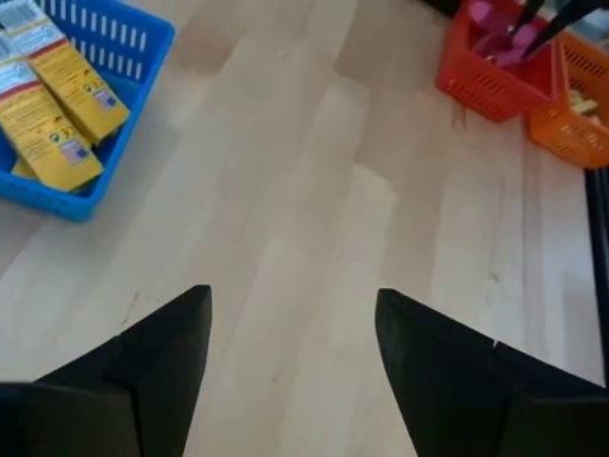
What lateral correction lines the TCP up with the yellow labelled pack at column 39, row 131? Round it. Left 13 centimetres.
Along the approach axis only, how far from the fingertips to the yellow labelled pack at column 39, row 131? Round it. 15 centimetres.
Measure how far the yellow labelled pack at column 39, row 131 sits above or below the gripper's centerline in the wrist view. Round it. Up 3 centimetres.
